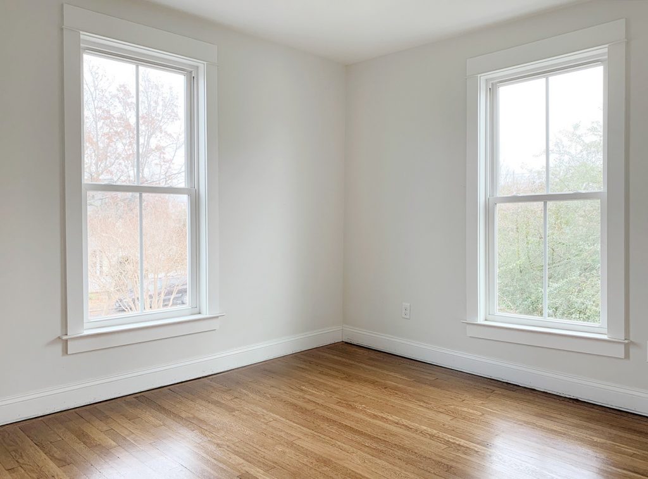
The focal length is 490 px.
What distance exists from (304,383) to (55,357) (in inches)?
61.8

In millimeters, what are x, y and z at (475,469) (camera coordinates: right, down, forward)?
(689, 1047, 2227)

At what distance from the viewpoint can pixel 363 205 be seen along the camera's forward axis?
443 cm

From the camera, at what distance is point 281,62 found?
13.2 feet

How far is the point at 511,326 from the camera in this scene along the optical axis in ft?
11.3

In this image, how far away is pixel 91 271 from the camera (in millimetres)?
3064

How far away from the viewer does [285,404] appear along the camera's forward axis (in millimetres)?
3012

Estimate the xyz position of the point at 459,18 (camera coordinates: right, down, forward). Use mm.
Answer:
(937, -1531, 3396)

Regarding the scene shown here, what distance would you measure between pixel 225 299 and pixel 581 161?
2653 mm

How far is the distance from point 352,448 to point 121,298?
70.0 inches

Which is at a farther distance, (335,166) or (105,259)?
(335,166)

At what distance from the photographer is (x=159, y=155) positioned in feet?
11.0

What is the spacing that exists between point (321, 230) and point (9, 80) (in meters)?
2.55

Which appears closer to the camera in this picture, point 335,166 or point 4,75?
point 4,75

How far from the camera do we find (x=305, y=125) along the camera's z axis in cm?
422

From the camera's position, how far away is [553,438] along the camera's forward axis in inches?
100

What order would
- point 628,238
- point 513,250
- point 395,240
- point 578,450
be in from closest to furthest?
point 578,450, point 628,238, point 513,250, point 395,240

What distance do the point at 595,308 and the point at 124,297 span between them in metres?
3.06

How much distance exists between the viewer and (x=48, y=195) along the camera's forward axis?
2820 mm

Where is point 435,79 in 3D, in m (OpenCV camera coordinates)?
(0.88, -1.26, 3.86)

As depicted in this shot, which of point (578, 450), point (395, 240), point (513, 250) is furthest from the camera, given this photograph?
point (395, 240)

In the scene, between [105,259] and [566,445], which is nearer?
[566,445]

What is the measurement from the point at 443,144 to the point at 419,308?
1.32m
